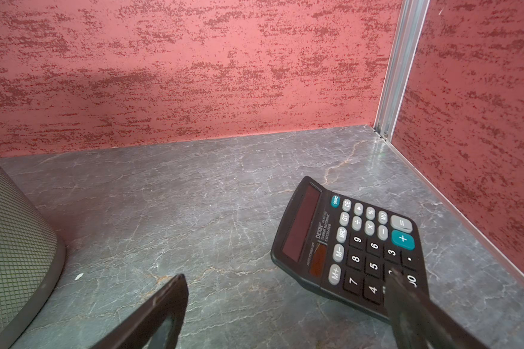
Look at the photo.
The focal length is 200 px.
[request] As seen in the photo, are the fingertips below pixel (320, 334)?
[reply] No.
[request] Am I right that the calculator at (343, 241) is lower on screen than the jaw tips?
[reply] No.
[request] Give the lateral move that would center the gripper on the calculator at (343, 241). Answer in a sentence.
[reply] To line the gripper up with the calculator at (343, 241), it needs to move 6.2 cm to the right.
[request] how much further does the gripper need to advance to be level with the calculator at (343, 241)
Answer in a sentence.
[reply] The along-axis distance from the fingertips to the calculator at (343, 241) works out to 9.6 cm.
